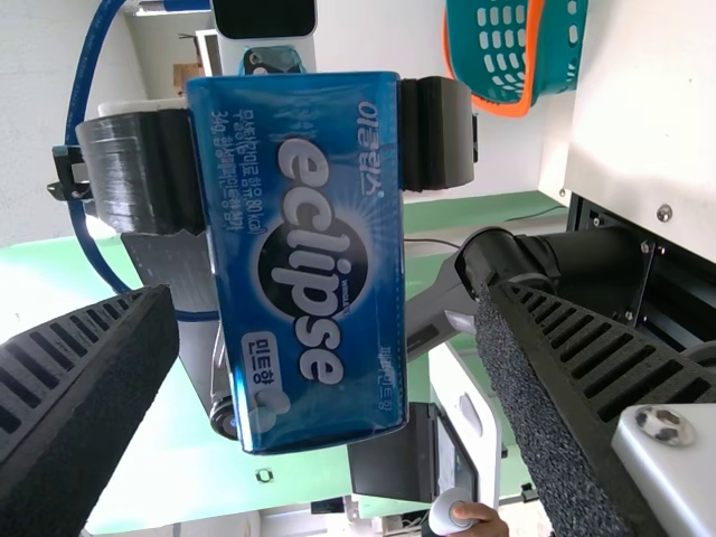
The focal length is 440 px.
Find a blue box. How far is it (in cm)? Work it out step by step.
Pixel: (301, 392)
Endpoints: (292, 75), (302, 449)
Span in the image = sqrt((302 - 292)**2 + (449 - 75)**2) = 374 px
True span ~ 7.6 cm
Distance from the camera = focal length * true span / span in the image = 440 * 7.6 / 374 = 8.9 cm
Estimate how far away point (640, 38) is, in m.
0.364
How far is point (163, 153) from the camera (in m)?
0.079
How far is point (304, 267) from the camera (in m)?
0.086
